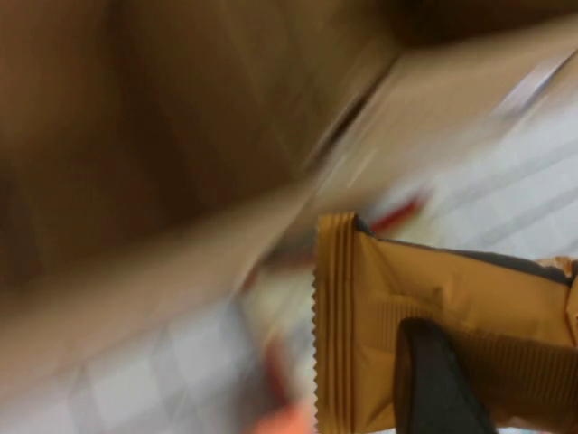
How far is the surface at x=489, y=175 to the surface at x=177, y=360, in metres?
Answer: 0.354 m.
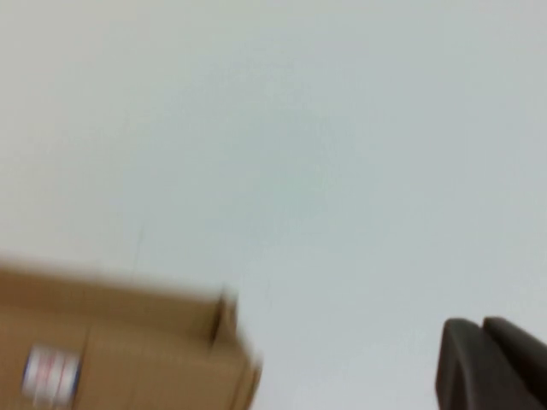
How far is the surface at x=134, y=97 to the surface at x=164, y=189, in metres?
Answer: 0.111 m.
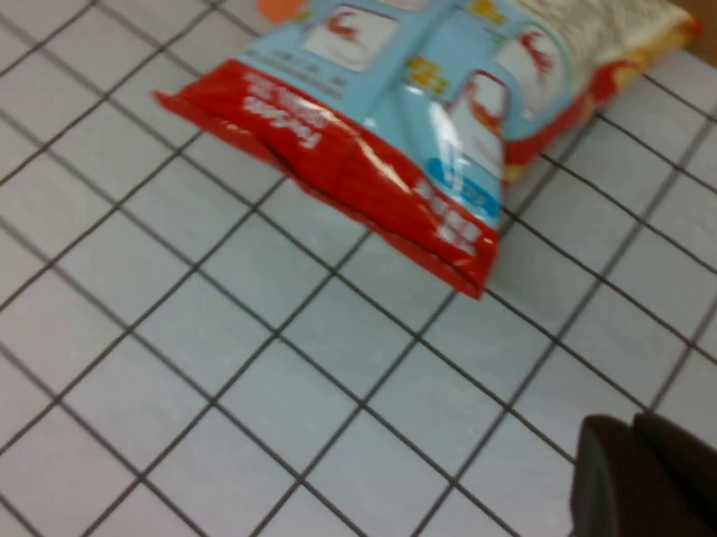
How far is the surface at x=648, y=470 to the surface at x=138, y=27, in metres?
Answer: 0.344 m.
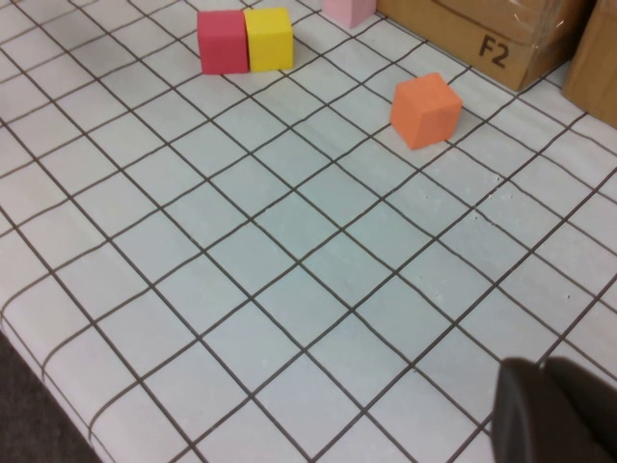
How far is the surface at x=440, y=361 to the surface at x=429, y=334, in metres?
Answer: 0.018 m.
